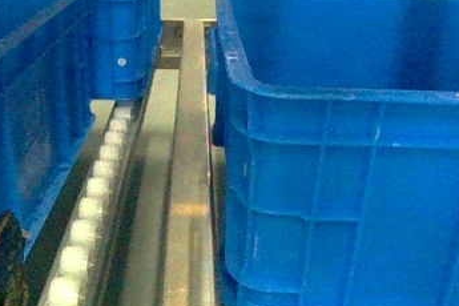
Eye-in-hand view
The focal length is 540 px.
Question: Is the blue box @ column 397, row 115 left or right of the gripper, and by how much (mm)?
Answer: For the blue box @ column 397, row 115: 92 mm right.

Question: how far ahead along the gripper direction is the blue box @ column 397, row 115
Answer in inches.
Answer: Approx. 6.6 in.

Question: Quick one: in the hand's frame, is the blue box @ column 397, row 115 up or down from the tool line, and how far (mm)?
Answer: The gripper should go 74 mm down.

